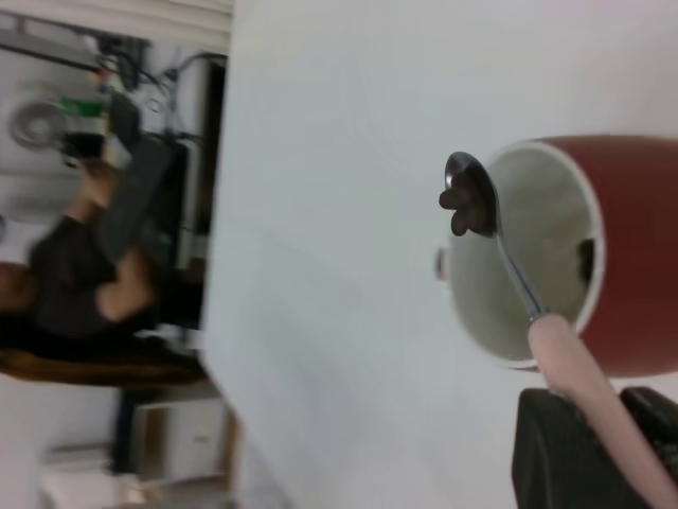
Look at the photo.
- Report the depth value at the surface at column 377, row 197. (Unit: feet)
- The camera is 1.5ft from the surface at column 377, row 197.
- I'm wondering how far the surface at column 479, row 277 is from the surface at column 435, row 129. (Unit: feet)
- Estimated: 0.6ft.
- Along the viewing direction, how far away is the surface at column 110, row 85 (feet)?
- 6.9ft from the camera.
